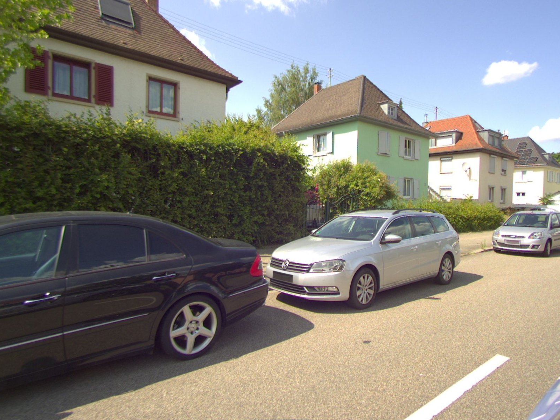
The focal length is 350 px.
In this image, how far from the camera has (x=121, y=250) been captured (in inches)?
125

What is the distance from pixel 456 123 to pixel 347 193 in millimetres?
30276

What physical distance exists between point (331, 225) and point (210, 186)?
4315 mm

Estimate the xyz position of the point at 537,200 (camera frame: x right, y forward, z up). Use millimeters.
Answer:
(34686, 45751, 1226)

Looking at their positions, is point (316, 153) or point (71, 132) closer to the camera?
point (71, 132)

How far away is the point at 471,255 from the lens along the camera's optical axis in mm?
10897

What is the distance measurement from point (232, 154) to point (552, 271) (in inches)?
349

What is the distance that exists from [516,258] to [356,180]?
6.52 metres

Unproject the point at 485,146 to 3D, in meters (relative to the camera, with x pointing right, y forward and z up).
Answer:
(19.98, 33.02, 5.92)

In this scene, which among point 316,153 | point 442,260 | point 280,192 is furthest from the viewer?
point 316,153

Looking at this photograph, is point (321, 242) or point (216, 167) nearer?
point (321, 242)

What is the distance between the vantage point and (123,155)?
8311mm

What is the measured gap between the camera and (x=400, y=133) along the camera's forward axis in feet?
82.7

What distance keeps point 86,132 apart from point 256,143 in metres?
4.77

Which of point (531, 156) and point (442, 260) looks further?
point (531, 156)

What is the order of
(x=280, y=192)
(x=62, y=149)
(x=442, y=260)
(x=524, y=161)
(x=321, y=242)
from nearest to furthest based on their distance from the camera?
(x=321, y=242) < (x=442, y=260) < (x=62, y=149) < (x=280, y=192) < (x=524, y=161)

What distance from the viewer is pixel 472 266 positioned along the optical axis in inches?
348

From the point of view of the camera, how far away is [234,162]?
1061 centimetres

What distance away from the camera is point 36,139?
7.54 metres

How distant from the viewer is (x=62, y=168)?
7.72 metres

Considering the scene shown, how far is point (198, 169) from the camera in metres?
9.59

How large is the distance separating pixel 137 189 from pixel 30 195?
2.13 meters

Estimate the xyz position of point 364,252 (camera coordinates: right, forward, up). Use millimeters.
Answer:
(1298, 5285, -632)
